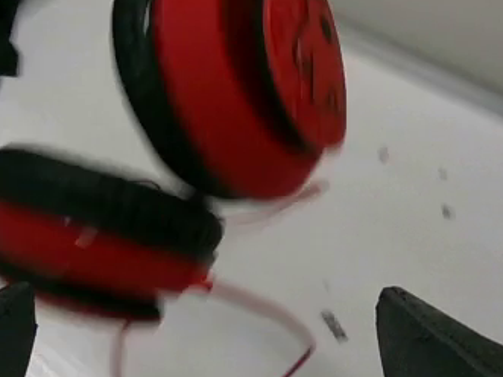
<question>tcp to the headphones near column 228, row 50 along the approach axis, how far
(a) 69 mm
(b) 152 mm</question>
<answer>(a) 69 mm</answer>
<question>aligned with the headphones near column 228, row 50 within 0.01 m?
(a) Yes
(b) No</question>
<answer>(b) No</answer>
